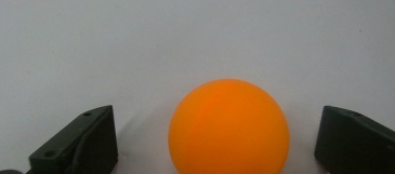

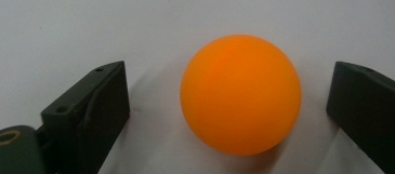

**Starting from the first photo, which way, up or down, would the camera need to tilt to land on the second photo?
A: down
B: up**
A: down

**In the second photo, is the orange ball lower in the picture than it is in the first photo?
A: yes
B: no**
B: no

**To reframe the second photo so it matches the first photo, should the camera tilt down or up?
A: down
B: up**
B: up

